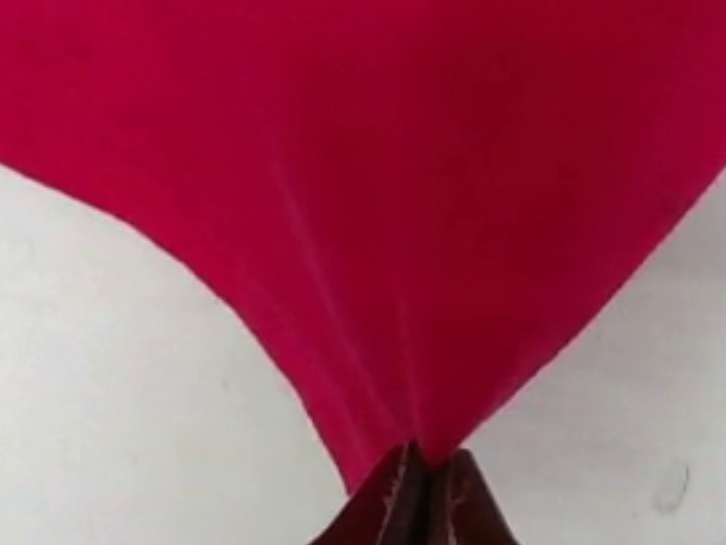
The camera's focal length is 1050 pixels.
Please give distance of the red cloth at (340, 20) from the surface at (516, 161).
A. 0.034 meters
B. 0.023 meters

A

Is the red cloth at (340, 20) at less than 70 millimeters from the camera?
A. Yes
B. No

B

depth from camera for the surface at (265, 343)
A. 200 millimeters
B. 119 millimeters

A

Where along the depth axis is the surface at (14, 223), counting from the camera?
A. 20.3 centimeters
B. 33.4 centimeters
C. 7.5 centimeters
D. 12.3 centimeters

A

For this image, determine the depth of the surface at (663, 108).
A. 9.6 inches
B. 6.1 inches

B

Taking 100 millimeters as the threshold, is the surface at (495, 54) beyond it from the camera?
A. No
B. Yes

B

